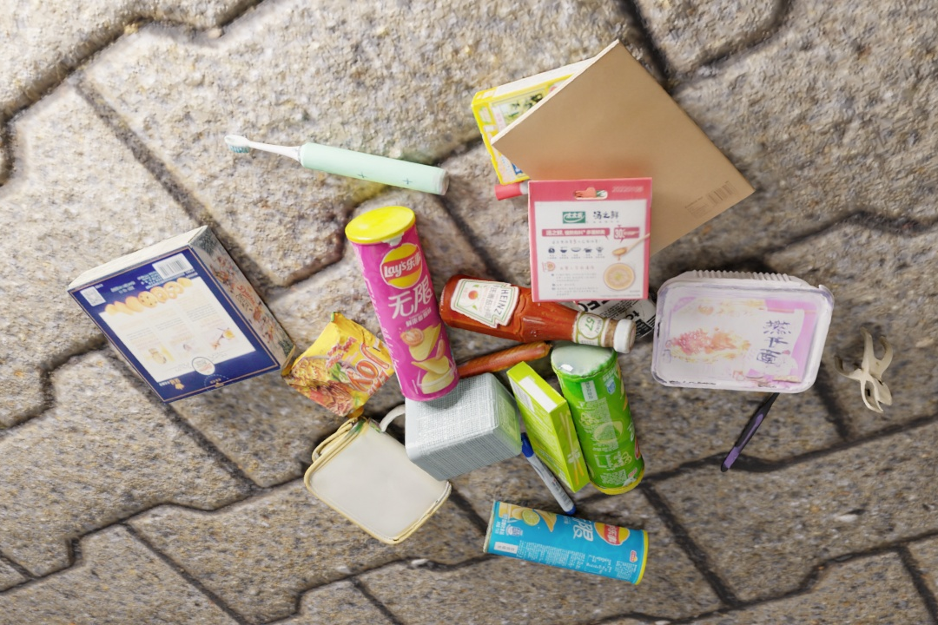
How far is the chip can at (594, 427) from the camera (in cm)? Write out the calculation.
Edges: (580, 345), (617, 494)
True size across the view ≈ 17.5 cm
Size in pixels = sqrt((617 - 580)^2 + (494 - 345)^2) = 154 px
Focal length ≈ 800 px
Depth = focal length * true size / size in pixels = 800 * 17.5 / 154 = 90.9 cm
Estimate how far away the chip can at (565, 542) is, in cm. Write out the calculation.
Edges: (488, 525), (646, 559)
True size across the view ≈ 21.5 cm
Size in pixels = sqrt((646 - 488)^2 + (559 - 525)^2) = 162 px
Depth = focal length * true size / size in pixels = 800 * 21.5 / 162 = 106.2 cm
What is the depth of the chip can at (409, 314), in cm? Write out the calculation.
Edges: (376, 209), (428, 400)
True size across the view ≈ 21.3 cm
Size in pixels = sqrt((428 - 376)^2 + (400 - 209)^2) = 198 px
Depth = focal length * true size / size in pixels = 800 * 21.3 / 198 = 86.1 cm
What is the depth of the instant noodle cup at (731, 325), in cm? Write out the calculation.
Edges: (654, 330), (829, 330)
True size across the view ≈ 18.3 cm
Size in pixels = 829 - 654 = 175 px
Depth = focal length * true size / size in pixels = 800 * 18.3 / 175 = 83.7 cm
